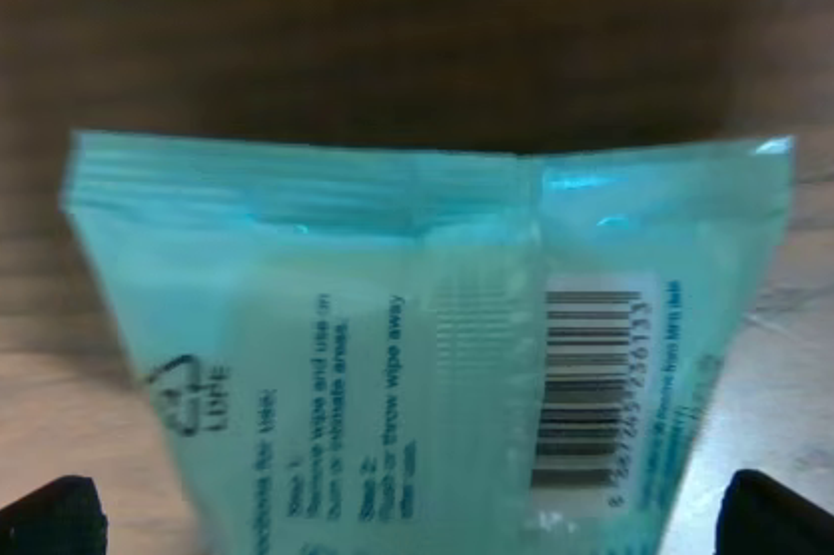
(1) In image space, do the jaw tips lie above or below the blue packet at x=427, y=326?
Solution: The jaw tips appear below the blue packet at x=427, y=326 in the 2D image.
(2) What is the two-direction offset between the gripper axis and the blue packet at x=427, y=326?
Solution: The sideways and vertical offset from the gripper's axis to the blue packet at x=427, y=326 is 0.3 inches to the right and 1.5 inches up.
